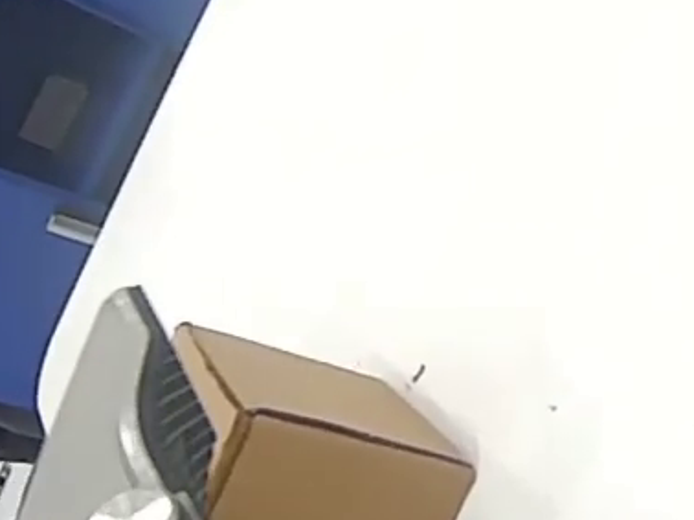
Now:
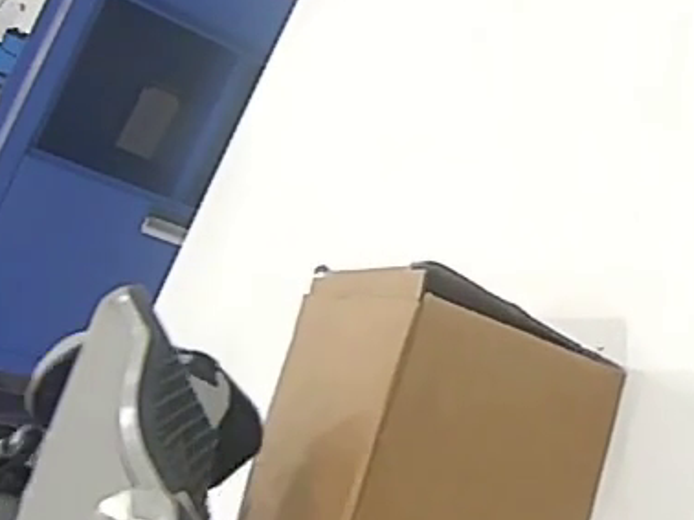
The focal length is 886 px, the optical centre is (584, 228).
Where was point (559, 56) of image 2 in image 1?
[492, 77]
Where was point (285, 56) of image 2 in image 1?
[199, 53]
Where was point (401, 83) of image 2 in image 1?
[321, 95]
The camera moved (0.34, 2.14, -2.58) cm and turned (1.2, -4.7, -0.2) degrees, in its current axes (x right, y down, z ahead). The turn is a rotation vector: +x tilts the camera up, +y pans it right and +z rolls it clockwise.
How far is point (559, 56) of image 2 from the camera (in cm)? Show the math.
Same point in image 1: (492, 77)
Lens distortion: small
With the camera's turn undone = (492, 77) rotated by (-1.2, 4.7, 0.2) degrees = (566, 97)
Shift in y = 97 − 56 = 41 px
Pixels from centre = 97 − 228 = -131 px
Depth = (focal length × move down − pixels from centre × move ahead) ÷ shift = (886 × 2.14 − (-131) × (-2.58)) ÷ 41 = (1896.04 − 337.98) ÷ 41 = 1558.06 ÷ 41 = 38.0 cm
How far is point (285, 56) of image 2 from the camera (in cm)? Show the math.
Same point in image 1: (199, 53)
Lens distortion: too large to triangulate
Depth ≈ 71.2 cm
